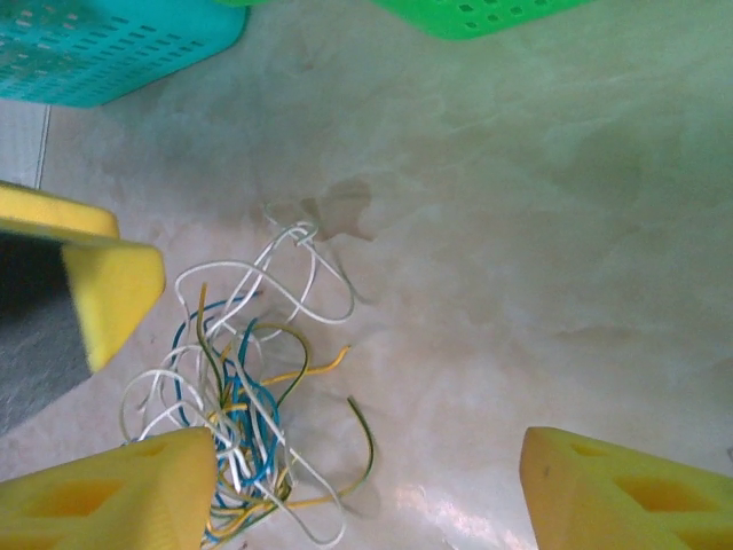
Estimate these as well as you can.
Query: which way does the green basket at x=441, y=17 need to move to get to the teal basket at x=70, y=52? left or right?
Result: left
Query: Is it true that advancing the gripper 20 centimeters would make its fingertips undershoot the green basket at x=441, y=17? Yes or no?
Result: no
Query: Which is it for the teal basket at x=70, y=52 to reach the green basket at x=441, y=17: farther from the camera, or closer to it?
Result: closer
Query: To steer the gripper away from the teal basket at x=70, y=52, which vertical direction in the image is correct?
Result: down
